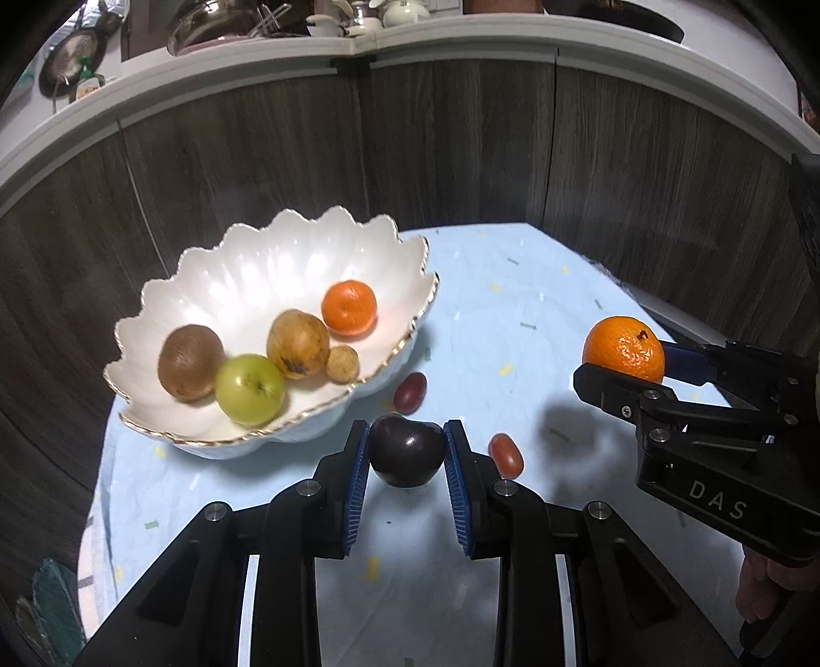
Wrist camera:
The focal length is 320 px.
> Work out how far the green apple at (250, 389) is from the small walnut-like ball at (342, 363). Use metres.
about 0.065 metres
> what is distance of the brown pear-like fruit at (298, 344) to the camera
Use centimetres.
about 19.2 centimetres
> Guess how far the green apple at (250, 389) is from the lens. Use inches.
about 6.9 inches
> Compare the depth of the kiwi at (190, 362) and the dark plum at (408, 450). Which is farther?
the kiwi
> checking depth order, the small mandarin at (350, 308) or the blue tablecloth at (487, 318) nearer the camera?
the small mandarin
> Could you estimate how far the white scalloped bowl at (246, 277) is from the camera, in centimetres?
about 30.9 centimetres
